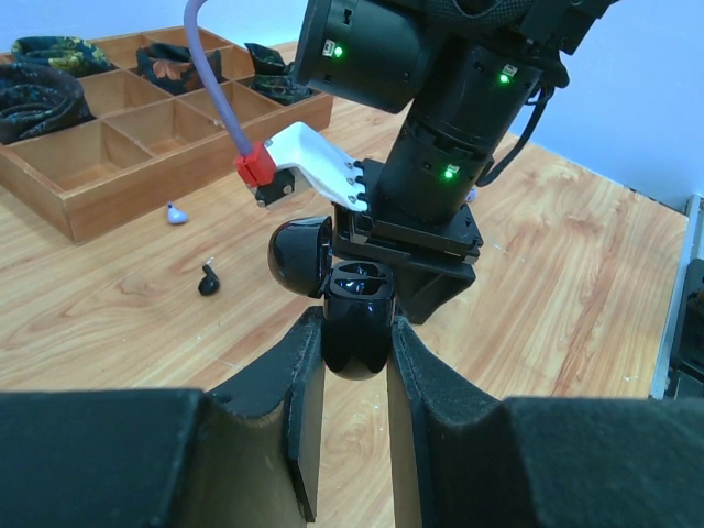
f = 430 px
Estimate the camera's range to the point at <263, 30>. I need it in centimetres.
It's 76.5 centimetres away.
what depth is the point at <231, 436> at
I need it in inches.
Estimated at 1.8 inches.
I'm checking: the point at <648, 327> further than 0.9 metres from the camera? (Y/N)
N
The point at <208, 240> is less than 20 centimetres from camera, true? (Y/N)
N
